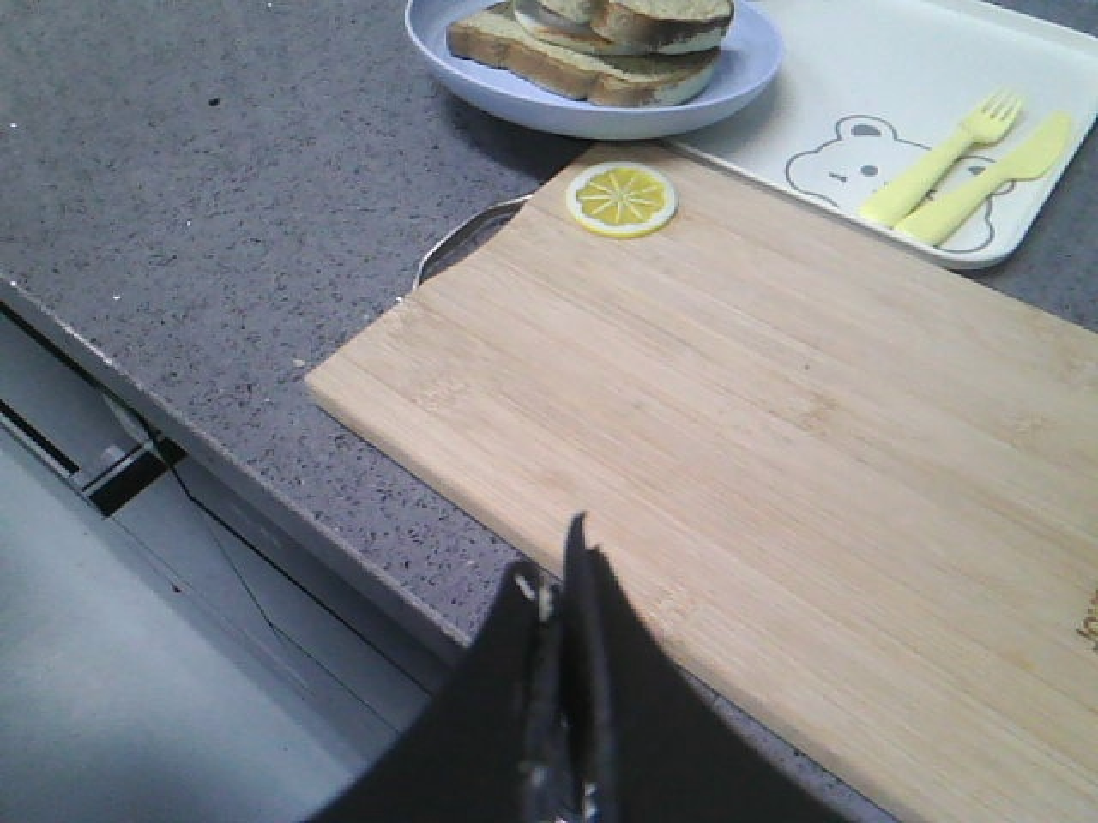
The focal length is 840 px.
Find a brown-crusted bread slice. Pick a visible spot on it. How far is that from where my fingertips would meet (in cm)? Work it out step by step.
Where the fingertips would meet: pixel (565, 623), depth ≈ 11.7 cm
Brown-crusted bread slice: pixel (489, 38), depth ≈ 49.9 cm
Ahead = object depth - fingertip depth = 49.9 - 11.7 = 38.2 cm
Right of the fingertips ≈ -3.5 cm
Down from the fingertips ≈ -23.9 cm
Total distance = √(ahead² + right² + down²) = √(38.2² + (-3.5)² + (-23.9)²) = 45.2 cm
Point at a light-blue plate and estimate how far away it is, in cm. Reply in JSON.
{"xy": [752, 47], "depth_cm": 51.9}
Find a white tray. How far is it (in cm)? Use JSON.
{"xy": [879, 78], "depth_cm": 54.1}
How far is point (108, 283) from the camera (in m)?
0.429
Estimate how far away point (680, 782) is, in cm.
6.5
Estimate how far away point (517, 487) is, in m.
0.334
